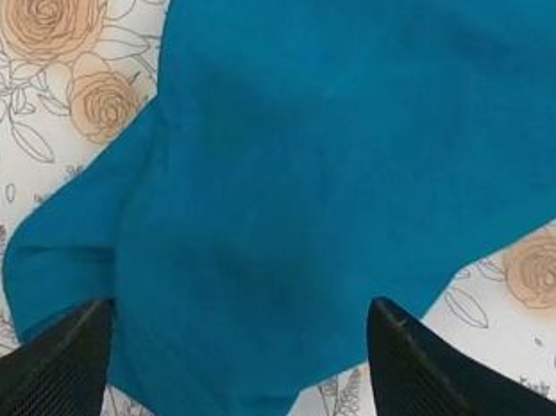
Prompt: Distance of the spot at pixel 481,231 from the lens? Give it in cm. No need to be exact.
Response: 22

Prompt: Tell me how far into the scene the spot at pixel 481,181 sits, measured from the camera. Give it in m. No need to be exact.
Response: 0.21

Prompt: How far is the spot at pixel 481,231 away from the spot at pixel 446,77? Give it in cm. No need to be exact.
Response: 5

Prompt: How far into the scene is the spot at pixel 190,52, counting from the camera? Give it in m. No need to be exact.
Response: 0.22

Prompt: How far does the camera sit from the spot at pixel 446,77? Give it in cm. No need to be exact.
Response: 21

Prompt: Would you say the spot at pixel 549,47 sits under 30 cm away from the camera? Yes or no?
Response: yes

